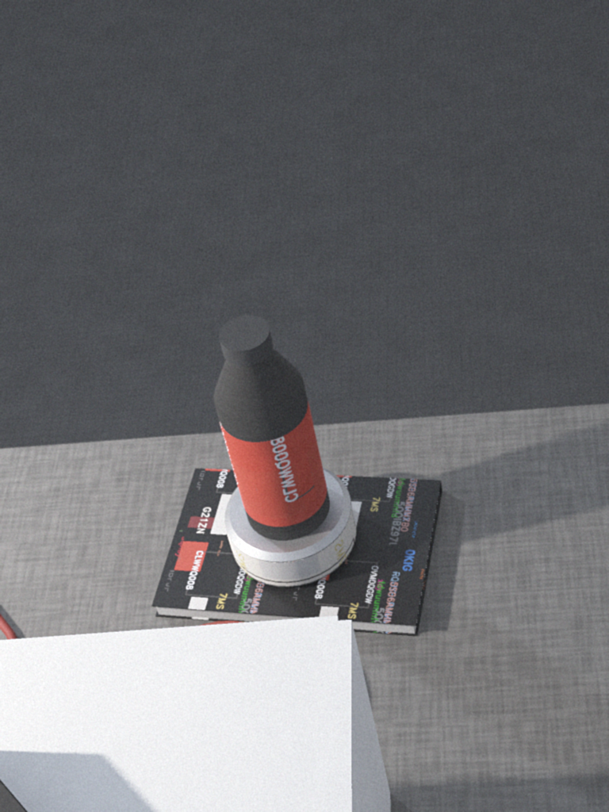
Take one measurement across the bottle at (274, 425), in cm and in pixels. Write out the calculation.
True size ≈ 5.4 cm
Edges: (225, 438), (311, 416)
Apparent size = √((311 - 225)² + (438 - 416)²) = 89 px
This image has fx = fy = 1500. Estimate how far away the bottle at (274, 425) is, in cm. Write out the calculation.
Depth = focal length × true size / apparent size = 1500 × 5.4 / 89 = 91.0 cm
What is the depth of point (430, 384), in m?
2.36
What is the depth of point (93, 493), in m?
1.09
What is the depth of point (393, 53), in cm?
300.7
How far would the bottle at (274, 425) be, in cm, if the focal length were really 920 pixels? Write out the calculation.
Depth = focal length × true size / apparent size = 920 × 5.4 / 89 = 55.8 cm
